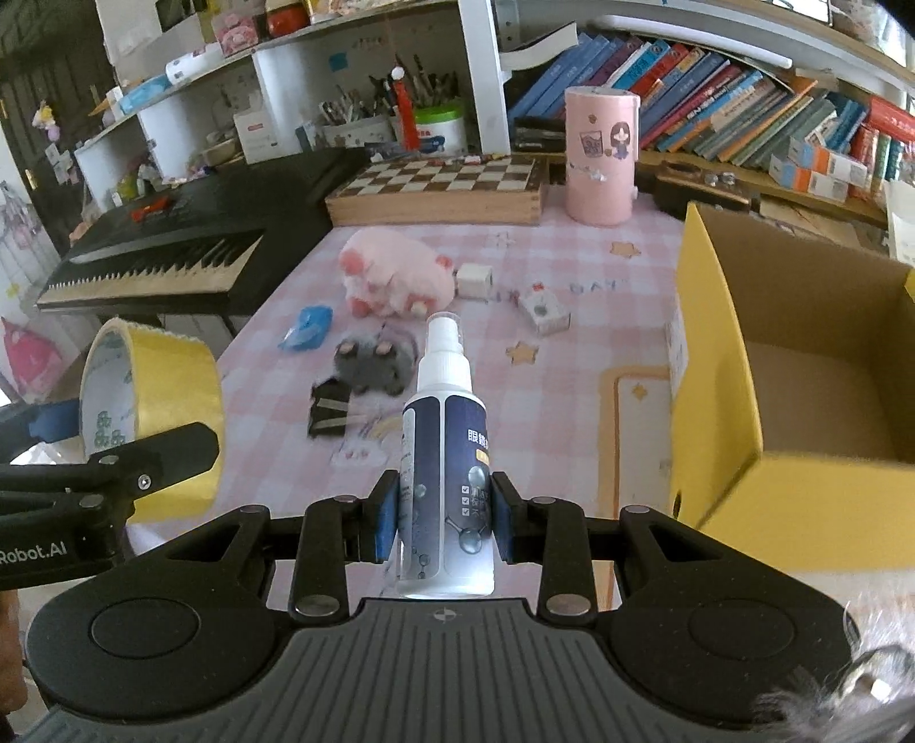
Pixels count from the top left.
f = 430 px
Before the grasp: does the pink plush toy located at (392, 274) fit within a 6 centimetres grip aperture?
nope
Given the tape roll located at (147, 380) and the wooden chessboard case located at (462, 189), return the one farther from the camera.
the wooden chessboard case
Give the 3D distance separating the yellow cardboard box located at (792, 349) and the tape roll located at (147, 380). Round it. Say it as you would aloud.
forty-five centimetres
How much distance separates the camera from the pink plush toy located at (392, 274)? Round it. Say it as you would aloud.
thirty-five centimetres
